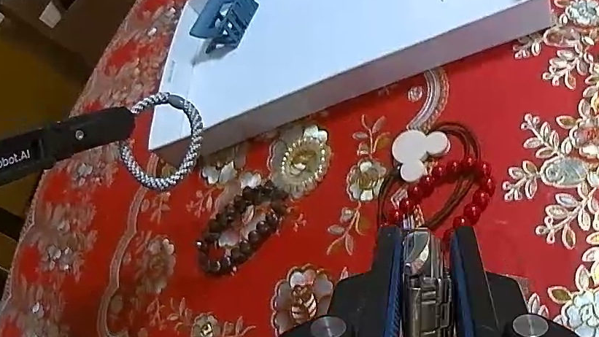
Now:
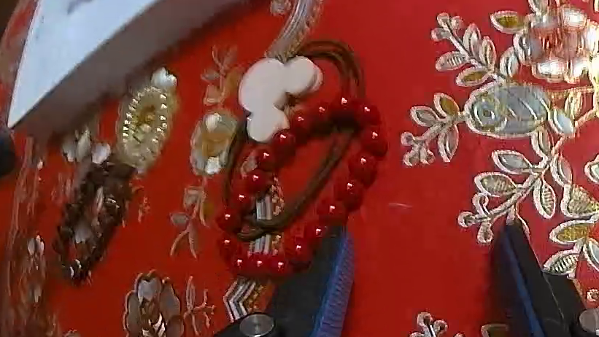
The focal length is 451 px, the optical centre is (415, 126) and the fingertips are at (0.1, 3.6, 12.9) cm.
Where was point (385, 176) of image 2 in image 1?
[492, 205]
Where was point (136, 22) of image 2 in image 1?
[296, 94]
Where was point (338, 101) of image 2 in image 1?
[466, 161]
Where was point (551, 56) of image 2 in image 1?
[590, 143]
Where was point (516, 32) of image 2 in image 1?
[571, 128]
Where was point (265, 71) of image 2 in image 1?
[411, 138]
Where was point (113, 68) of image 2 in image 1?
[267, 120]
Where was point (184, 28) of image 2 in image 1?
[335, 101]
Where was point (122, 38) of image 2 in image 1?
[280, 102]
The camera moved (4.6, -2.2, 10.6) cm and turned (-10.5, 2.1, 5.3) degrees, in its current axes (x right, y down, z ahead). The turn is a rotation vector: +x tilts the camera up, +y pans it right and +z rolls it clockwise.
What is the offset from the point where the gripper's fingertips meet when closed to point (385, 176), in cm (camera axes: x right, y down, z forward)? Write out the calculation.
In image 1: (492, 205)
Lens distortion: small
Corrected for the turn = (492, 205) rotated by (10.5, -2.1, -5.3) degrees = (477, 115)
Shift in x = 477 − 385 = 92 px
Pixels from centre = 477 − 415 = 62 px
Depth = (focal length × move right − pixels from centre × move ahead) / shift = (451 × 4.6 − 62 × 10.6) / 92 = (2074.6 − 657.2) / 92 = 1417.4 / 92 = 15.4 cm
Right of the camera = (x − centre x) × depth / focal length = (385 − 415) × 15.4 / 451 = -1.0 cm
Down from the camera = (y − centre y) × depth / focal length = (176 − 126) × 15.4 / 451 = 1.7 cm
From the fingertips = (right, down, depth) − fingertips = (-1.0, 1.7, 15.4) − (0.1, 3.6, 12.9) = (-1.1, -1.9, 2.5) cm
If I closed now, would that point be between the fingertips? no
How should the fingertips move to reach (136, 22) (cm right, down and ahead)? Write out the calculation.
In image 1: (296, 94)
Lens distortion: too large to triangulate
Estimated depth ≈ 18.8 cm
Right of the camera ≈ -13.8 cm
Down from the camera ≈ -5.1 cm
From the fingertips = (right, down, depth) − fingertips = (-13.8, -5.1, 18.8) − (0.1, 3.6, 12.9) = (-13.9, -8.7, 5.9) cm
If I closed now, would that point be between the fingertips? no
